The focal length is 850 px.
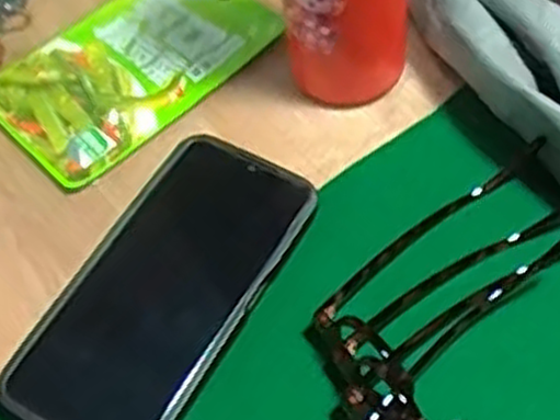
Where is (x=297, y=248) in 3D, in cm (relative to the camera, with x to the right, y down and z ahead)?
(0.9, 1.9, 41.1)

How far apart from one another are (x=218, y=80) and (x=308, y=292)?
14.9 cm

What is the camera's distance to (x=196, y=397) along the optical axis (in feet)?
1.229

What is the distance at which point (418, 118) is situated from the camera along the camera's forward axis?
46.0 centimetres

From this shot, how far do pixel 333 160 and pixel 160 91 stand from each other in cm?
10.5

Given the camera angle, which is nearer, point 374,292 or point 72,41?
point 374,292

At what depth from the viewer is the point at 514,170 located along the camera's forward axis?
0.420 meters

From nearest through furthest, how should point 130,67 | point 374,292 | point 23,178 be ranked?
point 374,292, point 23,178, point 130,67

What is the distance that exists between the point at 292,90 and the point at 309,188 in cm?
7.9

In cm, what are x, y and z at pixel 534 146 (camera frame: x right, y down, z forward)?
(12.4, -3.1, 41.5)

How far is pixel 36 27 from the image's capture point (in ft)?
1.805

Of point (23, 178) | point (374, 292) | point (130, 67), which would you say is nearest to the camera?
point (374, 292)

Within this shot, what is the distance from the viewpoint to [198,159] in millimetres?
434

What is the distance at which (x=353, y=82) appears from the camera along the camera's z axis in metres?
0.459

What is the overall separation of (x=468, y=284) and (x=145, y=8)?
263mm

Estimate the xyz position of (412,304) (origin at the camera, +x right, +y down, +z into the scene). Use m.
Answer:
(0.061, 0.043, 0.385)

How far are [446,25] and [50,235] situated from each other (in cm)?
23.2

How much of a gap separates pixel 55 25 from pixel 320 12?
216mm

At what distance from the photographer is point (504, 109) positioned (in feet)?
1.364

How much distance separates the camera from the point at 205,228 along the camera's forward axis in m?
0.406

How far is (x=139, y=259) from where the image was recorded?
0.407 metres

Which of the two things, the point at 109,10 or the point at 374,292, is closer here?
the point at 374,292
